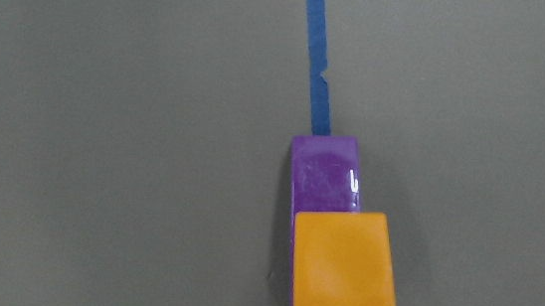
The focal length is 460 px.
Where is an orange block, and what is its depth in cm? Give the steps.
Pixel: (344, 304)
Opposite edges: (293, 281), (392, 281)
Size in pixels = 392 - 293 = 99 px
Real size ≈ 3.1 cm
Distance from the camera = focal length * real size / size in pixels = 460 * 3.1 / 99 = 14.4 cm
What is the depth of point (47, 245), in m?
0.230
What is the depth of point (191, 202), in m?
0.234
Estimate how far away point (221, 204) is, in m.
0.234
